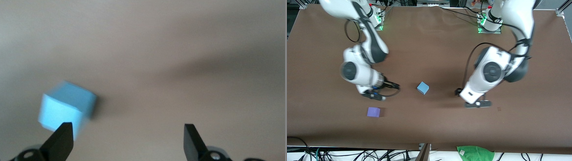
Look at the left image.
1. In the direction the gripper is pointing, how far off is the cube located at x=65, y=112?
Approx. 0.134 m.
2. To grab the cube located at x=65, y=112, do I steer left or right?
Left.
